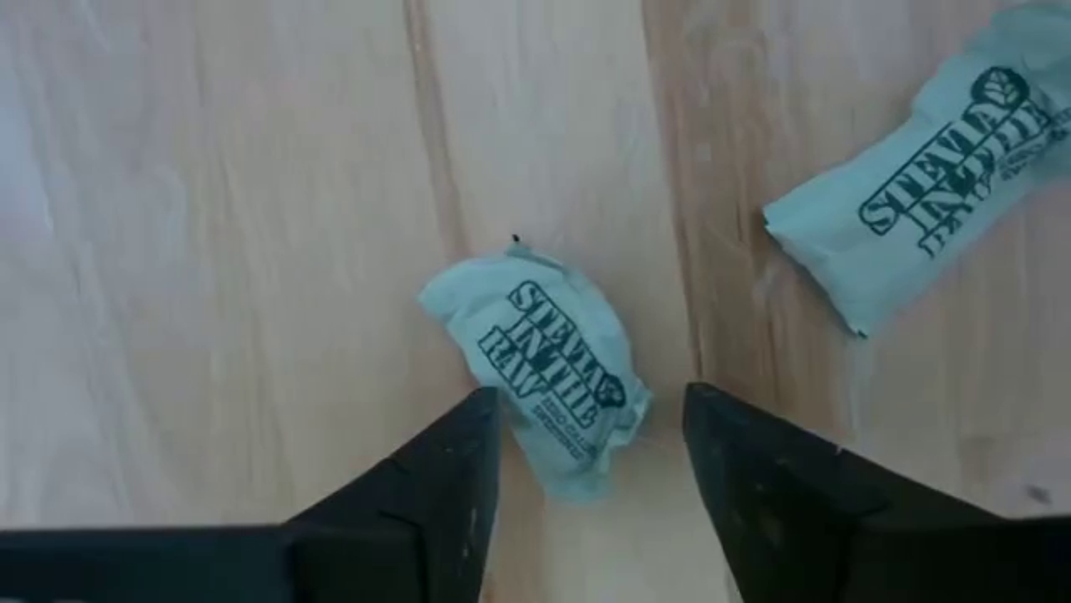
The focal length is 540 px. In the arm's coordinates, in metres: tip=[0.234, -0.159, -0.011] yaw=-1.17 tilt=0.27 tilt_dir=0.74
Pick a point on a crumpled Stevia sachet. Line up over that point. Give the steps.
Crumpled Stevia sachet: at (544, 364)
Spot straight below the gripper: (589, 402)
Offset right in the picture ≈ -0.008 m
Offset up in the picture ≈ 0.009 m
Picture right, in the arm's axes = (cos(yaw), sin(yaw)) = (cos(-1.17), sin(-1.17)) = (0.390, -0.921)
Picture up, in the arm's axes = (-sin(yaw), cos(yaw)) = (0.921, 0.390)
Move = offset right × picture right + offset up × picture up = -0.008 × (0.390, -0.921) + 0.009 × (0.921, 0.390) = (0.005, 0.011) m
Goal = tip + move = (0.234, -0.159) + (0.005, 0.011) = (0.239, -0.148) m
Length of the move = √(0.005² + 0.011²) = 0.012 m
Lined up before moving (within 0.02 m)? 0.012 < 0.02, so yes
